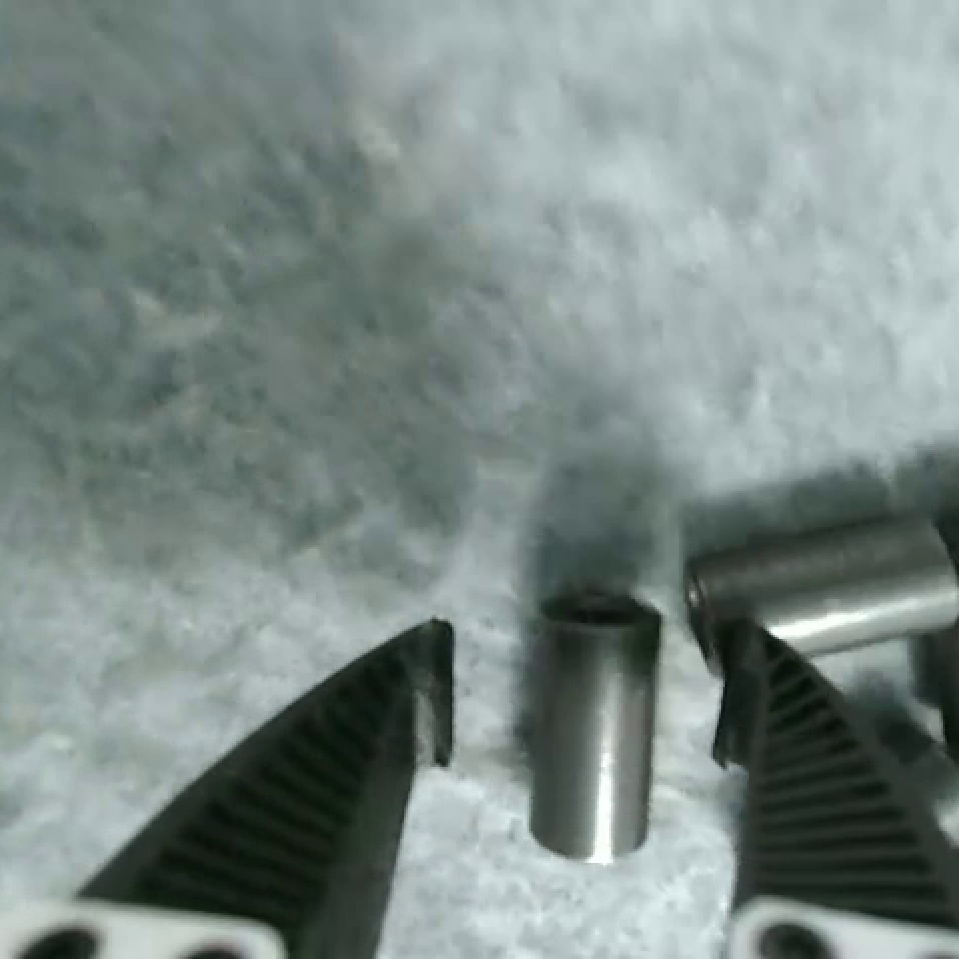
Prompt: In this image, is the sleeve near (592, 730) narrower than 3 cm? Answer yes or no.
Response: Yes.

